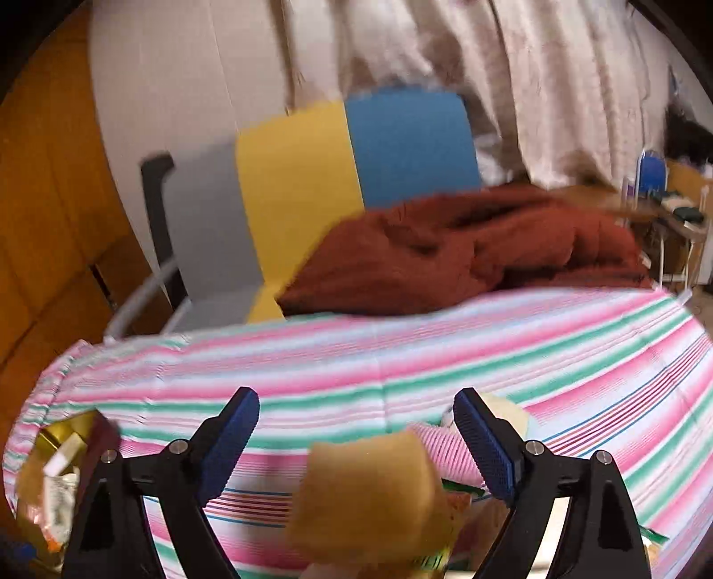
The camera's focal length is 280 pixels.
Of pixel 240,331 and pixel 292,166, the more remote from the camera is pixel 292,166.
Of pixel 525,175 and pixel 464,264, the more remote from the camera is pixel 525,175.
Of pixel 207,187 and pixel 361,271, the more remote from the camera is pixel 207,187.
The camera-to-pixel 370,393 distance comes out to 0.262 m.
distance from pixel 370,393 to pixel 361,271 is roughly 0.142 m
